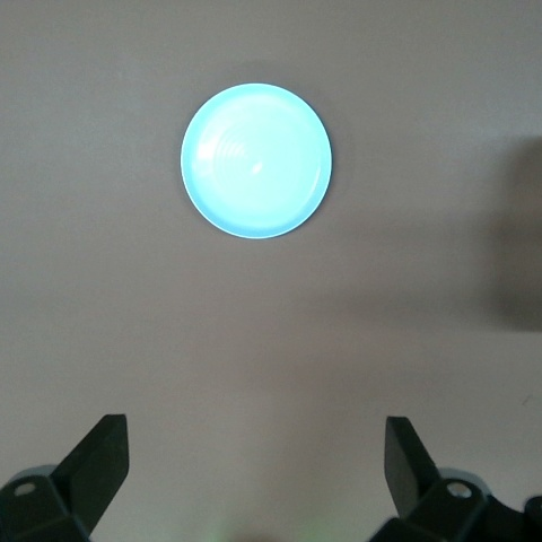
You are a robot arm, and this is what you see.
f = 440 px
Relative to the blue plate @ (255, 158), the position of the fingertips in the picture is lower.
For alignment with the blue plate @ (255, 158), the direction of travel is left.
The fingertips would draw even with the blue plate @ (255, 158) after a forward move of 40.0cm.
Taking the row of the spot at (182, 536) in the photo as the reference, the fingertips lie above it.
